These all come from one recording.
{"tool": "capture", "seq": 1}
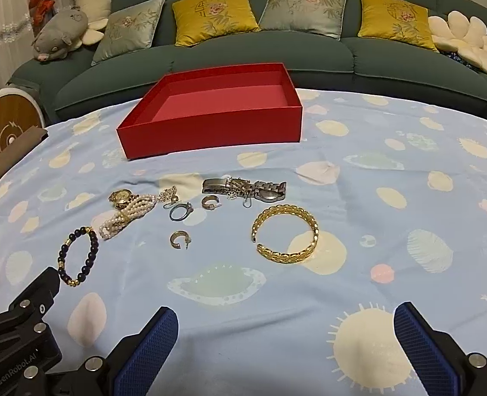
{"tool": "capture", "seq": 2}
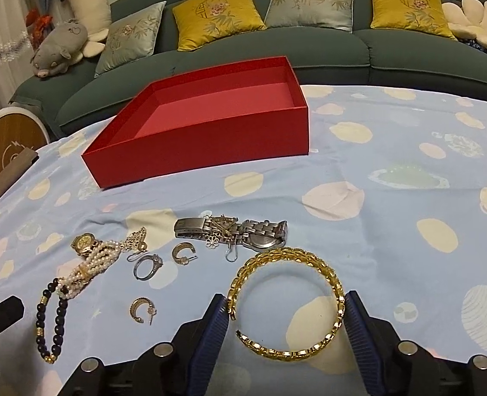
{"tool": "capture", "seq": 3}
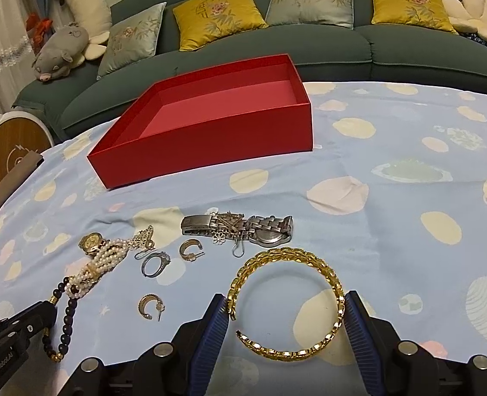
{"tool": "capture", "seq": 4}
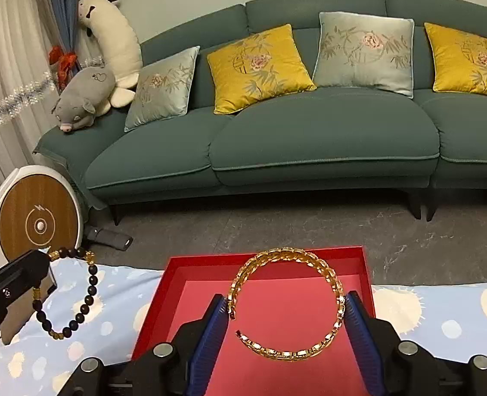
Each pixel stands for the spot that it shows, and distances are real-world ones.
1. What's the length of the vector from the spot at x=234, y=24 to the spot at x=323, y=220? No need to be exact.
1.09 m.
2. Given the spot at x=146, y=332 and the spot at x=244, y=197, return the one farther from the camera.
The spot at x=244, y=197.
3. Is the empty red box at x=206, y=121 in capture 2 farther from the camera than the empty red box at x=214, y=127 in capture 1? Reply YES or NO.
NO.
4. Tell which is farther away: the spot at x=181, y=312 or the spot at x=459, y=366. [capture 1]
The spot at x=181, y=312.
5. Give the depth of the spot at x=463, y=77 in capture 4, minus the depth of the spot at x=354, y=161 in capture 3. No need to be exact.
0.46 m.
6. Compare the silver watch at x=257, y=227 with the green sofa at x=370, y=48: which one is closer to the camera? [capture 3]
The silver watch.
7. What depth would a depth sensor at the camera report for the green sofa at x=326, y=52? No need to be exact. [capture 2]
0.77 m.
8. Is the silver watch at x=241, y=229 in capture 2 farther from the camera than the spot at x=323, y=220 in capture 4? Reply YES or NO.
NO.
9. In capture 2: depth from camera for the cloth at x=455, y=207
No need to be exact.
0.16 m.
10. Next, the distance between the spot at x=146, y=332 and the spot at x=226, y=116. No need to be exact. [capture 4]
0.89 m.
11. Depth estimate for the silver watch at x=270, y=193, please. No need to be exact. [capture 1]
0.26 m.
